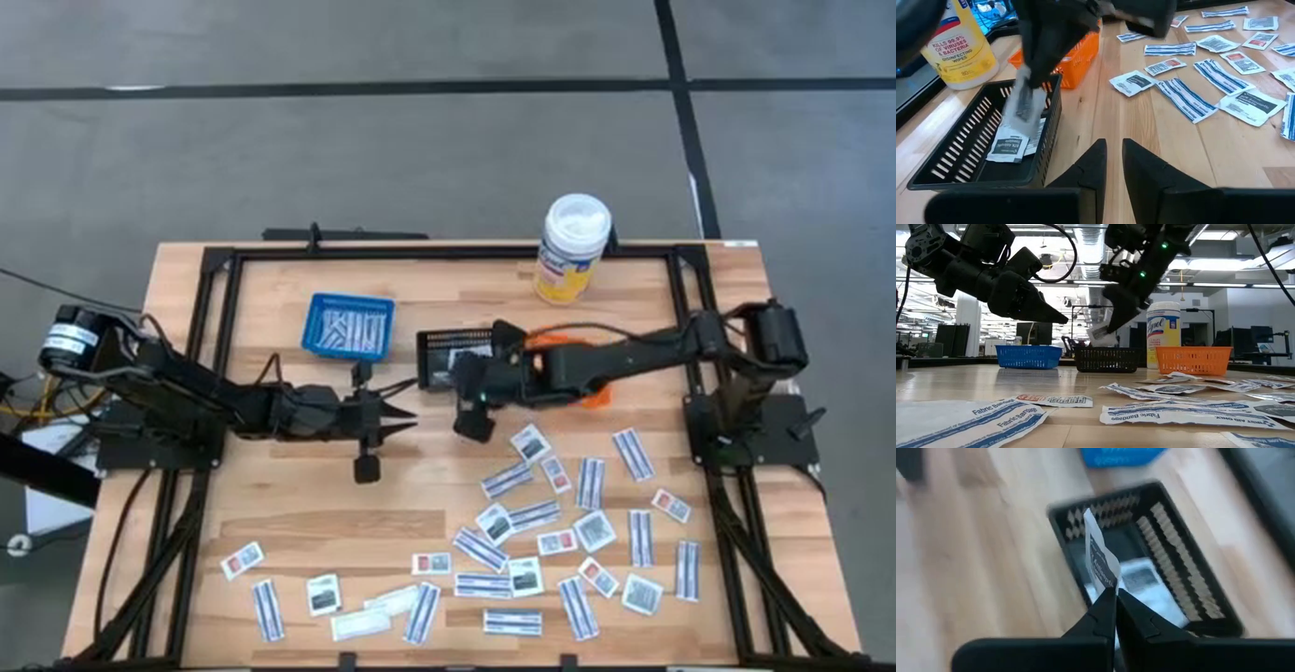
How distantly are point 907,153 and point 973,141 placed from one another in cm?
13.1

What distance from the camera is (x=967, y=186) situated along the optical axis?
0.159 m

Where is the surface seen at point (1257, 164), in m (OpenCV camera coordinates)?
(0.150, 0.048, 0.186)

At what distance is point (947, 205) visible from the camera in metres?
0.035

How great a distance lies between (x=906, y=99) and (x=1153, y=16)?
446 millimetres

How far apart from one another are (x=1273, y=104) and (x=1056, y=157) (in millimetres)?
262

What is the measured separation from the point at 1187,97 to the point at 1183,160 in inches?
3.91

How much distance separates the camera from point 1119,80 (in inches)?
12.58

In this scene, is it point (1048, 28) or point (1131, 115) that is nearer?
point (1048, 28)

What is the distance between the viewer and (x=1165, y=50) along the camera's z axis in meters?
0.368

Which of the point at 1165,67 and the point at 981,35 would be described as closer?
the point at 1165,67

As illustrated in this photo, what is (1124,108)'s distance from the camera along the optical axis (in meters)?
0.274

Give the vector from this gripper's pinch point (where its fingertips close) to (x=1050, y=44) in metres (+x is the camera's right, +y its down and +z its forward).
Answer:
(-0.048, -0.076, 0.055)

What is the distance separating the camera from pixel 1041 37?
163mm

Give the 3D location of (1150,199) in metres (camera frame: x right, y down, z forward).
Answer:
(0.018, 0.028, 0.066)

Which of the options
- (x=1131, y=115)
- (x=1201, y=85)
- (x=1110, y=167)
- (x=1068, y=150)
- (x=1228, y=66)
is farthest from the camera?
(x=1228, y=66)

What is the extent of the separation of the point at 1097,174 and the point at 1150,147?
0.166 meters

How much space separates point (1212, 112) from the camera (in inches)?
9.47

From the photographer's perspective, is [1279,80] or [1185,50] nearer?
[1279,80]

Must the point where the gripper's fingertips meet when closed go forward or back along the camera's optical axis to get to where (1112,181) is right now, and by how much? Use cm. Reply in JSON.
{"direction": "forward", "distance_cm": 8.9}

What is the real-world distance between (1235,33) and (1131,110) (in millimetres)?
280

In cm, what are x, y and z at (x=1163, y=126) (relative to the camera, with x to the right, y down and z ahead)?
(7.9, 1.4, 24.0)

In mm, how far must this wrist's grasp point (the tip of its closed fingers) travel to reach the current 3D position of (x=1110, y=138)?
131

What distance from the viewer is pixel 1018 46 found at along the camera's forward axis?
51.1cm

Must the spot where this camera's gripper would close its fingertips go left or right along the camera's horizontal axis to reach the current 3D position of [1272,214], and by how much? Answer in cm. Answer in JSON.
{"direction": "right", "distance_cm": 2.2}

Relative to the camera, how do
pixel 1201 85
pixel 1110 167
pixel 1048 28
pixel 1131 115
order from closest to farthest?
pixel 1048 28, pixel 1110 167, pixel 1131 115, pixel 1201 85

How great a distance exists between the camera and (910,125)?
32.9 centimetres
